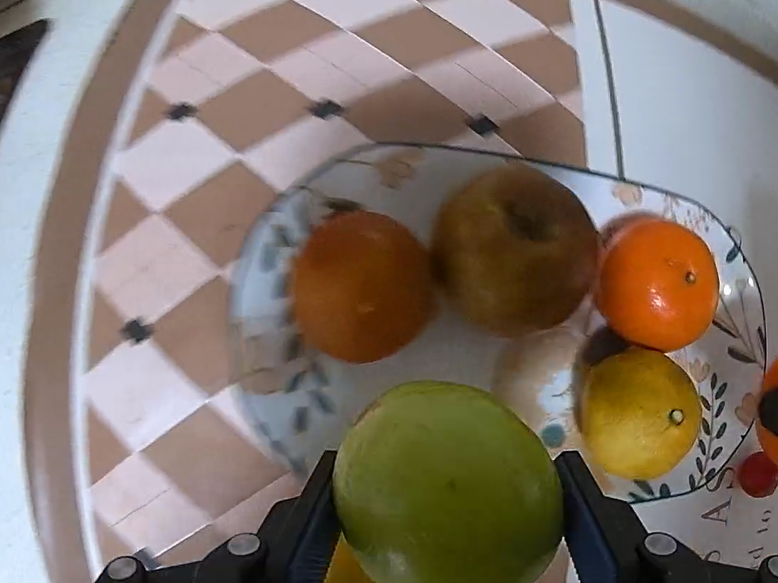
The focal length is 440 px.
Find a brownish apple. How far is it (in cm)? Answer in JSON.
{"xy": [511, 248], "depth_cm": 14.4}
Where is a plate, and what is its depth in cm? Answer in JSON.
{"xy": [739, 350], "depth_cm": 21.7}
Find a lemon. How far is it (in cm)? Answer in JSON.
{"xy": [641, 411], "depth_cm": 15.9}
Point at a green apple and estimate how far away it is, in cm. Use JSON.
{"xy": [444, 492], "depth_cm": 8.5}
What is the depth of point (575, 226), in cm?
15.1
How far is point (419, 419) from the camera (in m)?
0.09
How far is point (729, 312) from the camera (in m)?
0.22
